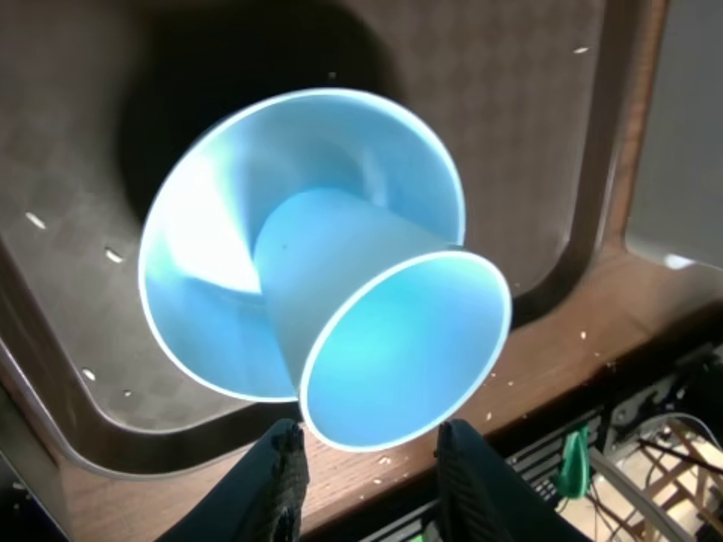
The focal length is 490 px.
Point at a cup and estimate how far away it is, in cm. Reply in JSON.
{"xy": [387, 303], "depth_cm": 19.9}
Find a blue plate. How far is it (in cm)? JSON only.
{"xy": [321, 137], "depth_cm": 19.2}
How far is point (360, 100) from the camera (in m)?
0.157
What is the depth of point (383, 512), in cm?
34.0
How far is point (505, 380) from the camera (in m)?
0.348
